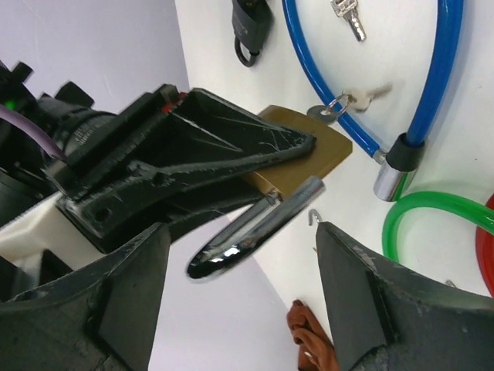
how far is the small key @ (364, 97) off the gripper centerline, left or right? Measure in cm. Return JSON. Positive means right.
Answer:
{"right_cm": 10.4}
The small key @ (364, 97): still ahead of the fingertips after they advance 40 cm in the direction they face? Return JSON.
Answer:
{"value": false}
